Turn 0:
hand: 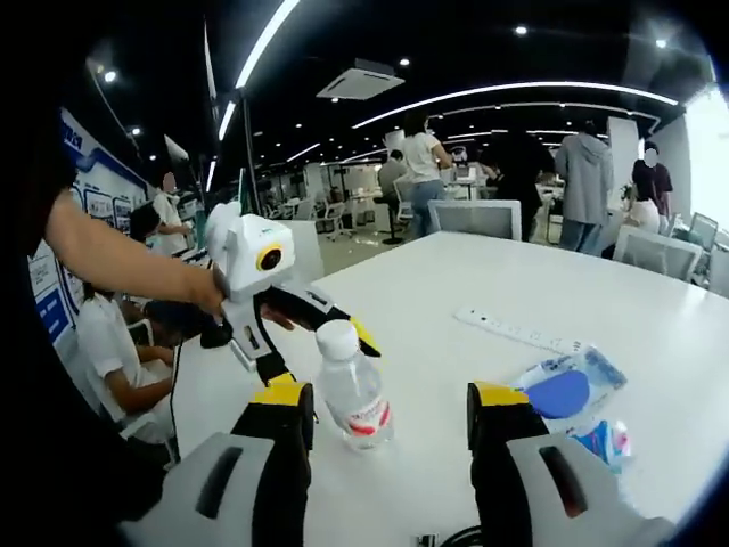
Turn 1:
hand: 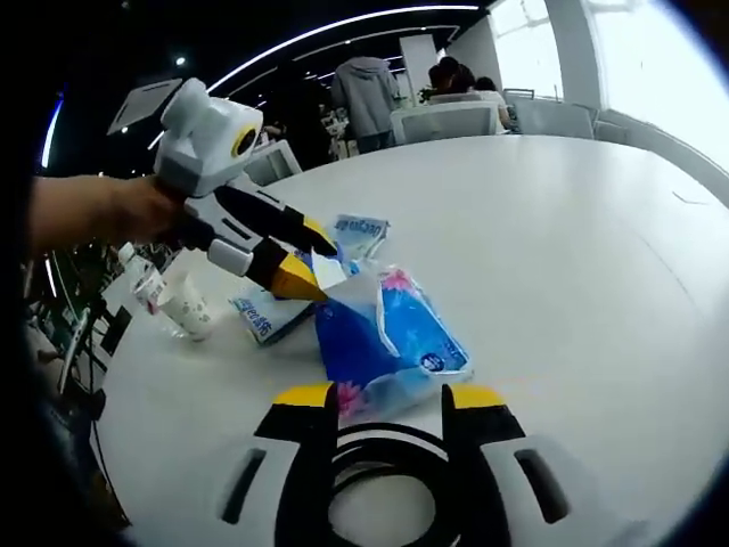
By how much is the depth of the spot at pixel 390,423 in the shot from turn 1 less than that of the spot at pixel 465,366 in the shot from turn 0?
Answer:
0.197 meters
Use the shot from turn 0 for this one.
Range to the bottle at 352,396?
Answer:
0.179 meters
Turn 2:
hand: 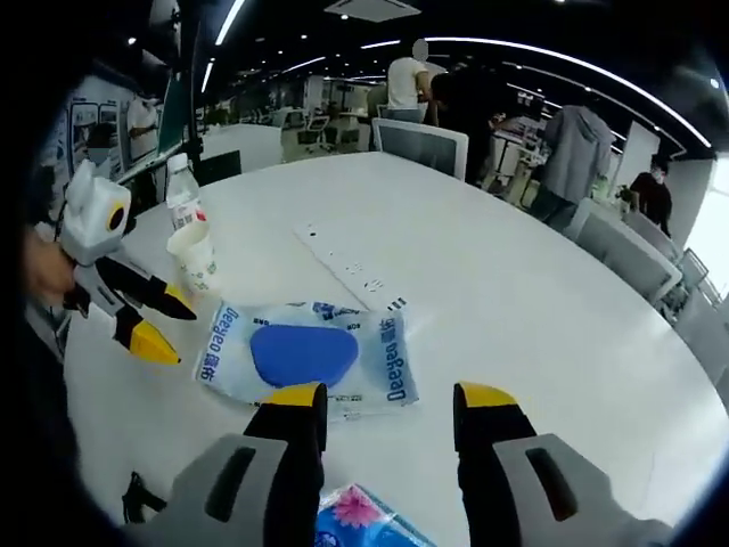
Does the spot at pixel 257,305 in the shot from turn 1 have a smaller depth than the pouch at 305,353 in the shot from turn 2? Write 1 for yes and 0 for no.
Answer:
0
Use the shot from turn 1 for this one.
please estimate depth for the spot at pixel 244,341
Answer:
0.257 meters
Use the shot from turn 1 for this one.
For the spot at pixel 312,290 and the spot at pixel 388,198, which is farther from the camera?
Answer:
the spot at pixel 388,198
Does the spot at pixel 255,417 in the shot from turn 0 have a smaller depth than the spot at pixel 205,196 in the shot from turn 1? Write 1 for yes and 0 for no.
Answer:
1
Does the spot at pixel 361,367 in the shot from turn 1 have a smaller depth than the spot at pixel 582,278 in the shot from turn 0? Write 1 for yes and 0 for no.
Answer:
1
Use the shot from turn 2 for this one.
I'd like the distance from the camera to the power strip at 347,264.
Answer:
0.353 meters
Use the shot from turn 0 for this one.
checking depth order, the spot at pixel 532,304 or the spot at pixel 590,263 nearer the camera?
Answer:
the spot at pixel 532,304
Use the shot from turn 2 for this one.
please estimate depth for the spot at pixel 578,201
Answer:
1.171 meters
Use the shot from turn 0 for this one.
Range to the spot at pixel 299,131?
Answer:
4.672 meters
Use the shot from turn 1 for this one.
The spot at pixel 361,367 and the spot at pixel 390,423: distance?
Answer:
0.048 meters
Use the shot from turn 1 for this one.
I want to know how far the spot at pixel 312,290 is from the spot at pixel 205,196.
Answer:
0.108 meters
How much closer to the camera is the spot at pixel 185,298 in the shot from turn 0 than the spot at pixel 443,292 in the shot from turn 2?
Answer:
0.134 meters
